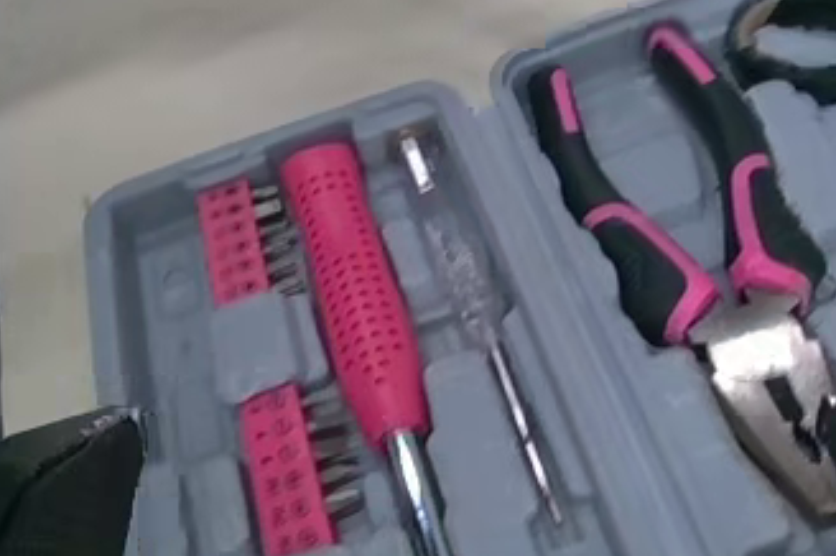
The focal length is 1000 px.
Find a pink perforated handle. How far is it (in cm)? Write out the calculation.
Pixel: (368, 332)
Edge pixels: (319, 305), (395, 283)
Size in pixels = √((395 - 319)² + (305 - 283)²) = 79 px
True size ≈ 2.1 cm
Depth = focal length · true size / size in pixels = 1000 · 2.1 / 79 = 26.6 cm
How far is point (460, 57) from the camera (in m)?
0.33
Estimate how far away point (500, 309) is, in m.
0.26
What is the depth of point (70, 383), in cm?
28.7
